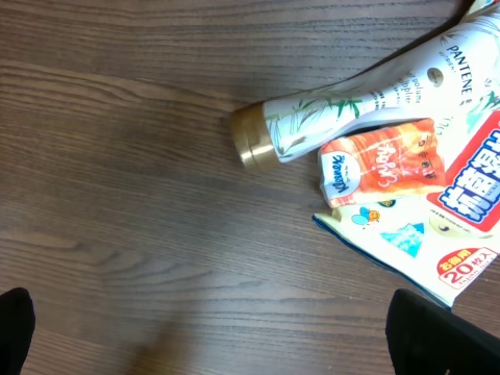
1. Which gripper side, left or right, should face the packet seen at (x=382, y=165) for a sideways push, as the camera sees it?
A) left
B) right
B
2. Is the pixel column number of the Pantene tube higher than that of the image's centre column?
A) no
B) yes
B
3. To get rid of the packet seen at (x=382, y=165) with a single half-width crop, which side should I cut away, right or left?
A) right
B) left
A
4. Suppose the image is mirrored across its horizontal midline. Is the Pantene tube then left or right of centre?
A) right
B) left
A
